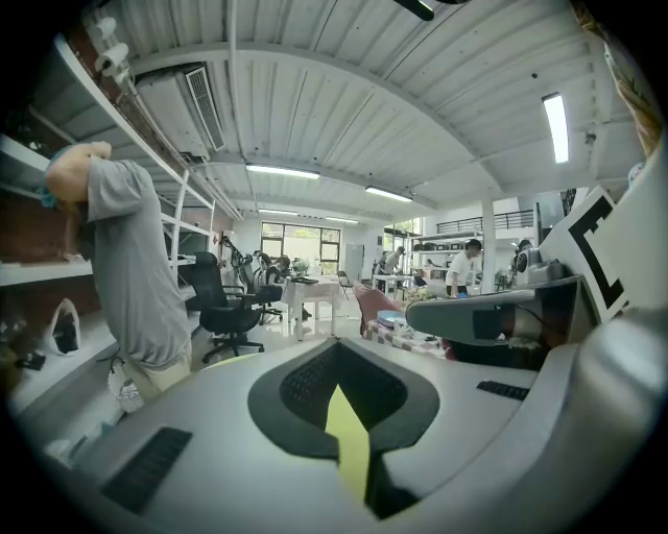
Measured from the camera, point (391, 139) is 199 centimeters away.
The z-distance from the camera to point (285, 125) is 179 centimeters.
The depth of point (312, 235) minus the depth of point (324, 287) comes out to 354 centimeters.
The camera is separated from point (224, 202) by 361 centimeters.
The actual distance between point (235, 142) and point (312, 235) is close to 393 centimeters.
In the real scene, point (324, 287) and point (391, 139) are separated by 249 centimeters, point to point.
Relative to the camera, point (468, 183) sits at a depth of 270 centimeters.
